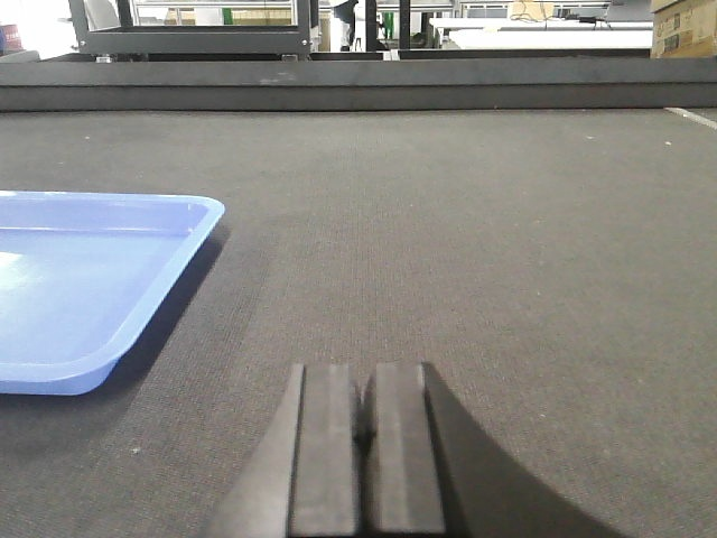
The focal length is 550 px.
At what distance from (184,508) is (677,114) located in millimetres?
933

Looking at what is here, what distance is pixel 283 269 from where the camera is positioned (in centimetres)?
44.8

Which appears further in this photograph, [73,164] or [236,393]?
[73,164]

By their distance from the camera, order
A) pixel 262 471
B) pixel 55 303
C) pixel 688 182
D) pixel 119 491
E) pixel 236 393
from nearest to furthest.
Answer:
pixel 262 471, pixel 119 491, pixel 236 393, pixel 55 303, pixel 688 182

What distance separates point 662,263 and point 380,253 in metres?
0.225

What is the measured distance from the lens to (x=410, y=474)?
3.23 inches

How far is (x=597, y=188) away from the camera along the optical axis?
60.3cm

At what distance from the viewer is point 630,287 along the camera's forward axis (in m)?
0.413

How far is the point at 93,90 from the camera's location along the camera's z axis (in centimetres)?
97.9

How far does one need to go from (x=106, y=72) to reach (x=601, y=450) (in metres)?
0.973

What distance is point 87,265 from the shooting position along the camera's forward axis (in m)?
0.446

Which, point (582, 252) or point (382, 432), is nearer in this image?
point (382, 432)

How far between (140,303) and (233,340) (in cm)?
6.1

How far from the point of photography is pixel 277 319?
381mm

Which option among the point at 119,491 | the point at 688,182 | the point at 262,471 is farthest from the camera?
the point at 688,182

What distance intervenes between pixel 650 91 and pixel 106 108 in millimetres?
942

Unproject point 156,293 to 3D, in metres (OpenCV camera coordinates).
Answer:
(-0.129, 0.027, 0.357)

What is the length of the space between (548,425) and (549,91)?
0.788m

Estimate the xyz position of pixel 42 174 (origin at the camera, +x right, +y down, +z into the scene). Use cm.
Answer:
(-38.1, -9.2, 67.4)

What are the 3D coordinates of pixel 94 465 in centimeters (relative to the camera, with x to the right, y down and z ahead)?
(-12.5, 10.2, 26.5)

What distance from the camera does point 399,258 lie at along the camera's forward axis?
460 mm

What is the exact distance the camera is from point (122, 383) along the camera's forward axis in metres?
0.318

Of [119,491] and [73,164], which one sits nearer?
[119,491]
